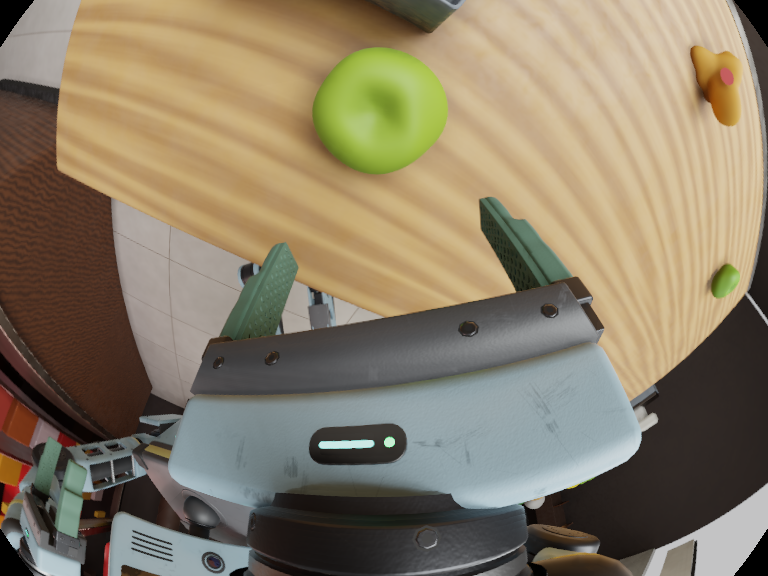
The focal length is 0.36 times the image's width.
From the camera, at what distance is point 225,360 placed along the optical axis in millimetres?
70

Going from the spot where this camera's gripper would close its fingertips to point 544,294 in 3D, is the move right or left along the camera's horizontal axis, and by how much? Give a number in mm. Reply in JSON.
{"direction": "right", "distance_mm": 41}

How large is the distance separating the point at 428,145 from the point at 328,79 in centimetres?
10.3

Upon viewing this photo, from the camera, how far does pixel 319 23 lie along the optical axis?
0.17 meters

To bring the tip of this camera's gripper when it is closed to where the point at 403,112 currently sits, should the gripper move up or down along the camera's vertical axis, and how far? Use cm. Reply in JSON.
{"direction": "up", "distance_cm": 10.5}

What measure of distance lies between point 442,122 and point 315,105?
4.27 inches

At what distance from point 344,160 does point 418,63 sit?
0.351 ft

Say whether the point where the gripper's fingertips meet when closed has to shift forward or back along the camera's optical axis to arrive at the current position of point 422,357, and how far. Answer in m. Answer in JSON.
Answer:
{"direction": "back", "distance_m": 0.093}

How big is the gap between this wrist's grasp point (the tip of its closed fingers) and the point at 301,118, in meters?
0.19

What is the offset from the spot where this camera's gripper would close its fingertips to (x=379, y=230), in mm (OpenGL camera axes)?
(-5, 40, -182)

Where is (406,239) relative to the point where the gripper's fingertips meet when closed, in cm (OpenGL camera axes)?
(2.9, 3.1, -19.2)

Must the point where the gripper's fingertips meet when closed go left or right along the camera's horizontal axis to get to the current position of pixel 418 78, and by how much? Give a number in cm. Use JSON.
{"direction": "right", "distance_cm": 2.7}

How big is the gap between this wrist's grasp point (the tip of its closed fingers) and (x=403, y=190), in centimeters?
17.0

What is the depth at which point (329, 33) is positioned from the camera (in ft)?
0.58

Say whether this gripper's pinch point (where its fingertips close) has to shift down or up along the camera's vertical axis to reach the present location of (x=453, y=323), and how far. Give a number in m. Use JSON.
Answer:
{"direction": "down", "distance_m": 0.039}

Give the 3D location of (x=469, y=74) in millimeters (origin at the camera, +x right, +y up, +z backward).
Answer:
(86, 216, -207)

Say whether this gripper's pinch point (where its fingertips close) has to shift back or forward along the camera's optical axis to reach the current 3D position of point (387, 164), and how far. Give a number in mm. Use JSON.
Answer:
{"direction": "forward", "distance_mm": 65}

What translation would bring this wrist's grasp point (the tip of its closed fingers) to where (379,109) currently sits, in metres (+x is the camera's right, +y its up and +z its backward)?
(-0.003, 0.114, -0.039)

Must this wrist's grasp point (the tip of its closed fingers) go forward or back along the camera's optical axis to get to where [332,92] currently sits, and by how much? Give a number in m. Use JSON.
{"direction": "forward", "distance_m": 0.021}

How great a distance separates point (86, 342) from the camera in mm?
1025
